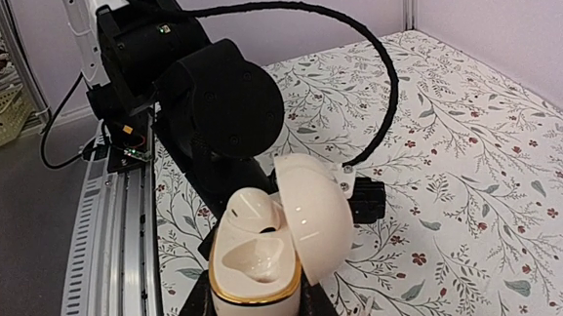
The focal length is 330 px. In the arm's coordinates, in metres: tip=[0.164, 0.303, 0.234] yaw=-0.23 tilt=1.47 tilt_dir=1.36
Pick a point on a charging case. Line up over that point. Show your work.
Charging case: pixel (254, 271)
Spot straight below the gripper: (256, 283)
Offset right in the image ~ 0.003 m
Offset up in the image ~ -0.010 m (as if seen from straight overhead; perspective puts the point's pixel above the landing spot)
Image right, in the arm's axes = (cos(yaw), sin(yaw)) = (cos(-0.23), sin(-0.23)) = (0.974, -0.228)
Image up, in the arm's axes = (-sin(yaw), cos(yaw)) = (0.228, 0.974)
Move = offset right * image right + offset up * image up = 0.003 * (0.974, -0.228) + (-0.010) * (0.228, 0.974) = (0.001, -0.010) m
Target = tip + move = (0.164, 0.303) + (0.001, -0.010) = (0.165, 0.293) m
Distance to move = sqrt(0.001**2 + (-0.010)**2) = 0.010 m
Lined up before the move (within 0.02 m)? 0.010 < 0.02, so yes
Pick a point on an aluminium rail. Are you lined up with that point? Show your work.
Aluminium rail: pixel (120, 252)
Spot straight below the gripper: (256, 283)
Offset right in the image ~ -0.213 m
Offset up in the image ~ 0.182 m
Image right, in the arm's axes = (cos(yaw), sin(yaw)) = (cos(-0.23), sin(-0.23)) = (0.974, -0.228)
Image up, in the arm's axes = (-sin(yaw), cos(yaw)) = (0.228, 0.974)
Move = offset right * image right + offset up * image up = -0.213 * (0.974, -0.228) + 0.182 * (0.228, 0.974) = (-0.166, 0.226) m
Target = tip + move = (0.164, 0.303) + (-0.166, 0.226) = (-0.002, 0.529) m
Distance to move = sqrt((-0.166)**2 + 0.226**2) = 0.280 m
Lined up (within 0.02 m)? 0.280 >= 0.02, so no
